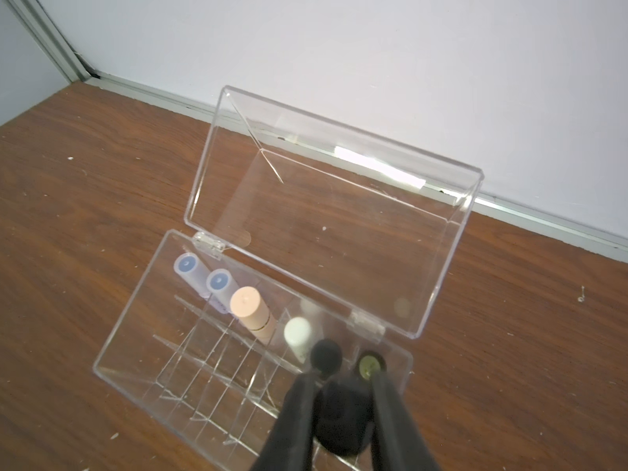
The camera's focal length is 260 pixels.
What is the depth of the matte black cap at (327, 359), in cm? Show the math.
Real span ≈ 2.1 cm
Edge pixels: (313, 345), (338, 370)
Span in pixels = √((338 - 313)² + (370 - 345)²) = 35 px
Depth = focal length × real span / span in pixels = 260 × 2.1 / 35 = 15.6 cm
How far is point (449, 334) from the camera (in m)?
0.255
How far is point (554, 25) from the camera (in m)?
0.199
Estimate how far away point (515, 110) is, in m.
0.252
